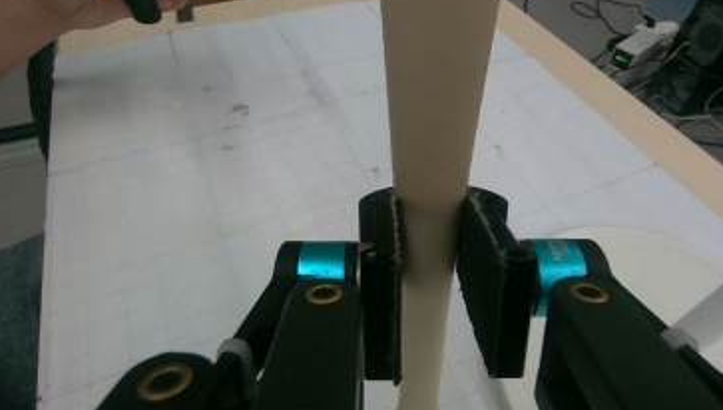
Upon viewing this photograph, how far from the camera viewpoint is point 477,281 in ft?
0.287

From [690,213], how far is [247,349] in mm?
411

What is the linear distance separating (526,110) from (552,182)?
0.335 feet

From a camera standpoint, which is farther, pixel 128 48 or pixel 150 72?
pixel 128 48

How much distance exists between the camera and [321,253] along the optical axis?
84mm

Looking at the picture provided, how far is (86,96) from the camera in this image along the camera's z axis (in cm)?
45.6

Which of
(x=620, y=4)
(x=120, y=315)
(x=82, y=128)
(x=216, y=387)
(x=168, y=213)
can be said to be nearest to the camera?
(x=216, y=387)

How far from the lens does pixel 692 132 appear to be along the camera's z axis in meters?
1.448

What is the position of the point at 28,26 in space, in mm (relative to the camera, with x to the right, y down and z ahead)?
(-282, -151, 382)

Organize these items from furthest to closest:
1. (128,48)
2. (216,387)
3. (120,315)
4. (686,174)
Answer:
(128,48), (686,174), (120,315), (216,387)

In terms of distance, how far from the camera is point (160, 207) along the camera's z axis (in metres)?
0.359

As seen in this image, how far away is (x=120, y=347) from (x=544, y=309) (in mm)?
289

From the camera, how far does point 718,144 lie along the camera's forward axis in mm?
1409

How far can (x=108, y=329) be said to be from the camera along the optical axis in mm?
291

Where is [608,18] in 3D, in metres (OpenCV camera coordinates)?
(1.172, -0.885, 1.989)

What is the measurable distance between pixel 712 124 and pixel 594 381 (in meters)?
1.898

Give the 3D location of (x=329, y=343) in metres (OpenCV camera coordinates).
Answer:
(-0.004, 0.018, 0.057)

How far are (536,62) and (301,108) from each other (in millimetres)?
282

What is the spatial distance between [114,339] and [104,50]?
37.3 centimetres

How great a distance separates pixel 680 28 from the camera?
1412 millimetres

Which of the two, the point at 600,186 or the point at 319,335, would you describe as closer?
the point at 319,335

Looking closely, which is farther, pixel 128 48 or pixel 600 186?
pixel 128 48

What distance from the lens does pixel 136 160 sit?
0.394m
